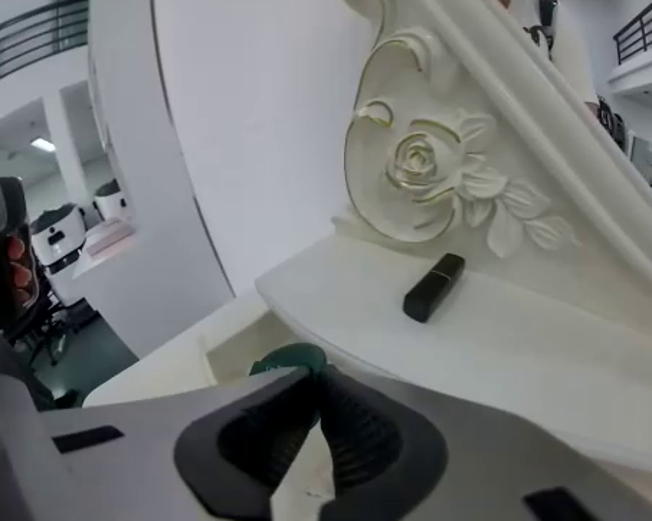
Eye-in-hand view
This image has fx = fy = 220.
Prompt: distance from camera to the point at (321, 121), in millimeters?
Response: 270 mm or so.

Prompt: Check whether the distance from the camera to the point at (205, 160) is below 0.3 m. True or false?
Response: False

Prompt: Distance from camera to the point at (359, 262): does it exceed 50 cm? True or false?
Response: False

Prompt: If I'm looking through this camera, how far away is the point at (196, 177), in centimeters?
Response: It's 75.9 cm away.

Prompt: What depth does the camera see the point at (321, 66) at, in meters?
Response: The point at (321, 66) sits about 0.223 m away.

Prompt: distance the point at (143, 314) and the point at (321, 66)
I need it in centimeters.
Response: I get 114.7 cm.

